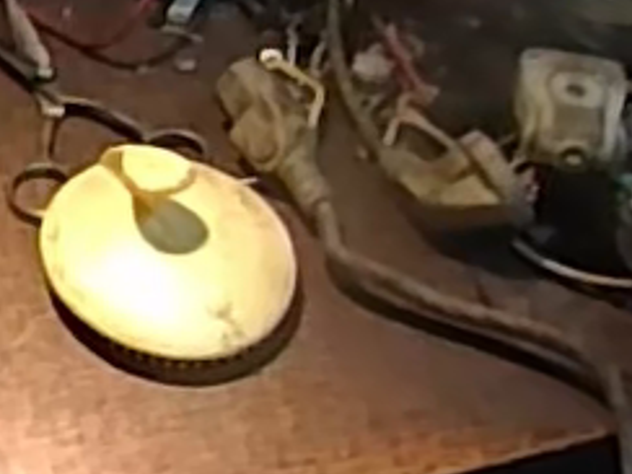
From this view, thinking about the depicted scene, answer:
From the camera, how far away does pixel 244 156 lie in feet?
1.85

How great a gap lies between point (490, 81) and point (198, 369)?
0.17 metres

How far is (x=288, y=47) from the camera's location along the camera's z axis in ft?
2.05

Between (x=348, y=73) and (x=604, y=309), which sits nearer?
(x=604, y=309)

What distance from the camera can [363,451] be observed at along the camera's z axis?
0.47 meters

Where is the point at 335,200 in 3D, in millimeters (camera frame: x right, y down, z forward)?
(7, -13, 560)

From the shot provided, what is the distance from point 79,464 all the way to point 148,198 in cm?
9.3

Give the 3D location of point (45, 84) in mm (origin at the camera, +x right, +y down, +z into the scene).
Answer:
(-103, -58, 585)

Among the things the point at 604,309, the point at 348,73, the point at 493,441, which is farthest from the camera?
the point at 348,73

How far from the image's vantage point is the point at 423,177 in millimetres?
543

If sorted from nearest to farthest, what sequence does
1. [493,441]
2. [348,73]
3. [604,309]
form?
[493,441] < [604,309] < [348,73]

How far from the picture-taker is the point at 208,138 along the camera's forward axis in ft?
1.91

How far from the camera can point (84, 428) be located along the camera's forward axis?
1.537 ft

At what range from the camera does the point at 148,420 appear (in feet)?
1.55

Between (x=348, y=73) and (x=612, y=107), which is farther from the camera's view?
(x=348, y=73)

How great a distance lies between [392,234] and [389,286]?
33mm

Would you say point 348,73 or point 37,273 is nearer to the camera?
point 37,273

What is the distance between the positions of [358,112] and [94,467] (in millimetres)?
194

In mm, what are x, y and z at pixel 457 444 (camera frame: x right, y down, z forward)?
(41, 61, 474)

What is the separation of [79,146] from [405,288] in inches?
5.32

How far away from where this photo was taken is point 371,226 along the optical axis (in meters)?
0.55

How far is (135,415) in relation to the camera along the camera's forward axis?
475mm
